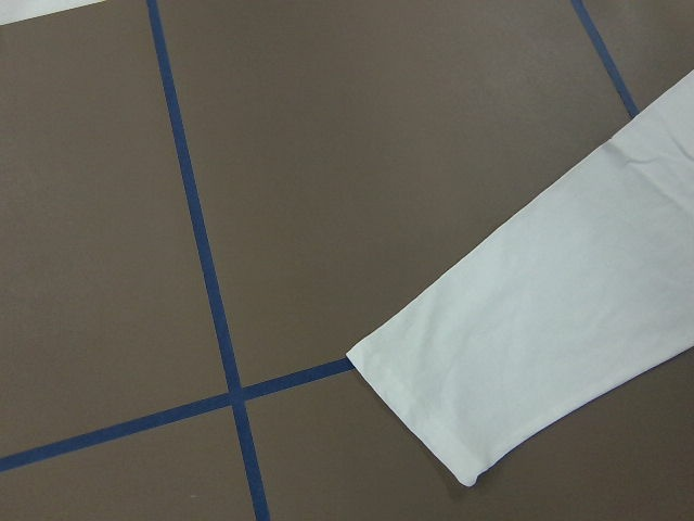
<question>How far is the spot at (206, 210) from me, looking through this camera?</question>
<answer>42.6 centimetres</answer>
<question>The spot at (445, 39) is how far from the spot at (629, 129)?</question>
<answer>18.6 centimetres</answer>
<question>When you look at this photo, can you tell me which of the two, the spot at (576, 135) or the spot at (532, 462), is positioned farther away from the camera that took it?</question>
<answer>The spot at (576, 135)</answer>
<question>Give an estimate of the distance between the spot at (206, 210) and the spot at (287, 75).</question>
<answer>14.8 centimetres</answer>
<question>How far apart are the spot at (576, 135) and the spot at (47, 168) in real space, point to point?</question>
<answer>46.5 centimetres</answer>
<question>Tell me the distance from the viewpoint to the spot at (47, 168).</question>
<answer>43.6 centimetres</answer>
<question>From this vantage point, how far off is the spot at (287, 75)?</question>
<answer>46.4 centimetres</answer>
